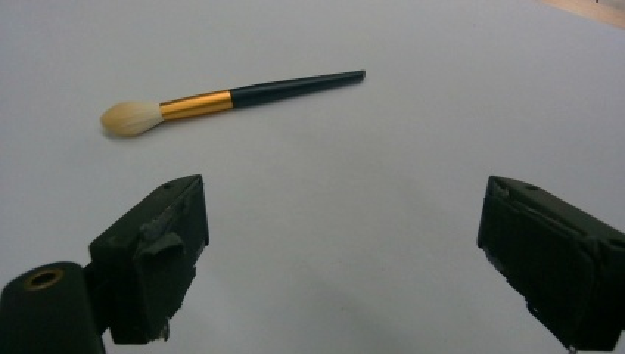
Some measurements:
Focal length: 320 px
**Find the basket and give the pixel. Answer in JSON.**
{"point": null}

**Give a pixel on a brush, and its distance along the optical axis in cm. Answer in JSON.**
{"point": [221, 99], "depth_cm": 21.4}

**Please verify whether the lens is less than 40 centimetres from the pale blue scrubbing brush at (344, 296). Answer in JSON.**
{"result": null}

